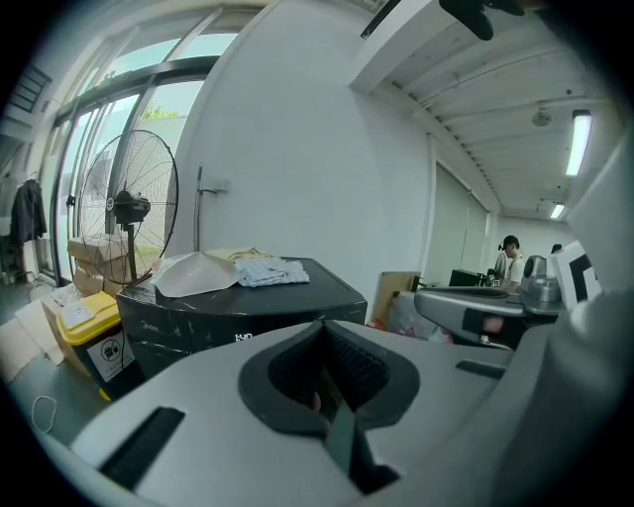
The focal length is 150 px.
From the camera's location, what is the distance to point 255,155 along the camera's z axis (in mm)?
796

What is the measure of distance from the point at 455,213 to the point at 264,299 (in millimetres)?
3006

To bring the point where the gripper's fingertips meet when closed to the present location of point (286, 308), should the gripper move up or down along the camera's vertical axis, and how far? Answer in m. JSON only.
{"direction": "down", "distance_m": 0.055}

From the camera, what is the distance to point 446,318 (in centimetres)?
8.5

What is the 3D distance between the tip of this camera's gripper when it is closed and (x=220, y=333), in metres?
0.230

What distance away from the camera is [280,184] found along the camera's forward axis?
890 mm

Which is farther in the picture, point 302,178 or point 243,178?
point 302,178

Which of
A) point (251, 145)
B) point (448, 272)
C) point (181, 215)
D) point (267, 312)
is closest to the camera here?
point (267, 312)

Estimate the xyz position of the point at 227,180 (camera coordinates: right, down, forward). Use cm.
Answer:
(-55.3, -42.7, 76.8)

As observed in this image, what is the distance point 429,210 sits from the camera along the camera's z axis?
4.735 ft

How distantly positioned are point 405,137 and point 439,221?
4.087ft

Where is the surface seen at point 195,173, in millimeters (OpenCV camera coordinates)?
(-733, -463, 678)

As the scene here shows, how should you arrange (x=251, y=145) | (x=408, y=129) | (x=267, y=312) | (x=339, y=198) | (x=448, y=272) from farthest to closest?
1. (x=448, y=272)
2. (x=408, y=129)
3. (x=339, y=198)
4. (x=251, y=145)
5. (x=267, y=312)

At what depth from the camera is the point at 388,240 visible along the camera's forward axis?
129.3 cm

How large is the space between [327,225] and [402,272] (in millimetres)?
966

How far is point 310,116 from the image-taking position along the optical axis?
0.854 meters

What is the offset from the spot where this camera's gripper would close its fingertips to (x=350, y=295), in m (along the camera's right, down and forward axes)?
(0.068, 0.057, 0.251)

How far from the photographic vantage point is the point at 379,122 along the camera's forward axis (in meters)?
1.055

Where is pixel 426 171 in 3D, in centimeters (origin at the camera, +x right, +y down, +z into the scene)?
(121.6, -91.1, 137.3)

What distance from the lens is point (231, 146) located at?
0.729m

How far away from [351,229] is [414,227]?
81.0 cm

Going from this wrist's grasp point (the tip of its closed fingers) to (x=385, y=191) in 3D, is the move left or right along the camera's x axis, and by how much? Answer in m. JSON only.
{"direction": "right", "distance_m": 0.569}

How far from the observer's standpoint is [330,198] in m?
1.024

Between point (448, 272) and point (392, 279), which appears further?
point (448, 272)

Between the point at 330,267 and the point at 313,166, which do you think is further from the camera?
the point at 330,267

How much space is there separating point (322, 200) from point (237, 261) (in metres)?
0.742

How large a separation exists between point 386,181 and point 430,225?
0.813 meters
